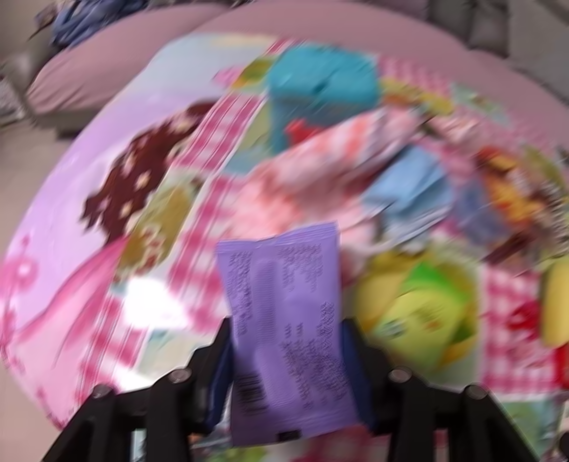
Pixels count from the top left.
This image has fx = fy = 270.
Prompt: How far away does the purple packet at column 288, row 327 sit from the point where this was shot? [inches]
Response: 4.1

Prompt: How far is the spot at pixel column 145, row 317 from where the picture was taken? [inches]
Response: 6.5

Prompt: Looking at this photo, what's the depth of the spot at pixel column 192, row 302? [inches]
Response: 6.8

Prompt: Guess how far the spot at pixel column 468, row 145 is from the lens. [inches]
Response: 9.2

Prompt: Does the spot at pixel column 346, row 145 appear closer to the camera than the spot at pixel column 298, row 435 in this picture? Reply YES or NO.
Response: NO

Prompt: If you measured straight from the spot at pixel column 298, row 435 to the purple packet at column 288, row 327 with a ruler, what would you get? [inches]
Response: 1.8

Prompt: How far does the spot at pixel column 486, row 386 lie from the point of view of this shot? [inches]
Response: 5.3

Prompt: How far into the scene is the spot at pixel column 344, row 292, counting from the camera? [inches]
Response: 7.0

